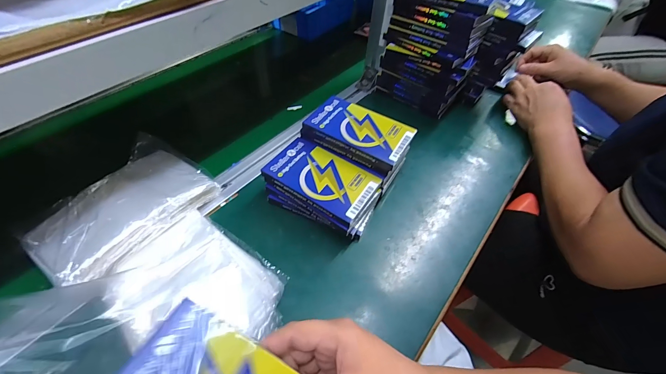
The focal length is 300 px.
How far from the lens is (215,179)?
1.393ft

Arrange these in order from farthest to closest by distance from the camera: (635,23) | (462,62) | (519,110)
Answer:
(635,23), (519,110), (462,62)

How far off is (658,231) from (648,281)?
0.066 metres

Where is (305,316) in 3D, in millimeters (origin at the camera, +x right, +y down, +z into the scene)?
(-29, 140, 321)

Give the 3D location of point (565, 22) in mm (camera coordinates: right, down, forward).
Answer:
(751, -531, 964)

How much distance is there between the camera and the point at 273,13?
358 millimetres

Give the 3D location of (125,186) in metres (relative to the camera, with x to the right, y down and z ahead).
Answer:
(-0.255, -0.001, 0.366)

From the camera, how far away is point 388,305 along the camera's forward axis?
1.070ft

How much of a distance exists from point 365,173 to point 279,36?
1.698 ft

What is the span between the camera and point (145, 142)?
0.415 metres

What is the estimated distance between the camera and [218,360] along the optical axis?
202mm

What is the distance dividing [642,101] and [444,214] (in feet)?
1.441

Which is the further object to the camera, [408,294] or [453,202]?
[453,202]

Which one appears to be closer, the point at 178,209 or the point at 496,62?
the point at 178,209

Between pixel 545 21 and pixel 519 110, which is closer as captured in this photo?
pixel 519 110

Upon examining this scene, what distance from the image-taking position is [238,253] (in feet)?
1.127

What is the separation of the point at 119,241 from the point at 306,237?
0.652 ft

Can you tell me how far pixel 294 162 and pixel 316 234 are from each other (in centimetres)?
9.6

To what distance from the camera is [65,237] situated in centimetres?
30.8

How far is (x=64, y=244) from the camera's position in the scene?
11.92 inches

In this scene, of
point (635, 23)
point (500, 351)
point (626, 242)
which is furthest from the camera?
point (635, 23)

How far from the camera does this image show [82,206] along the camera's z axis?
338 millimetres

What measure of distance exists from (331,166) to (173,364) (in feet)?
0.840
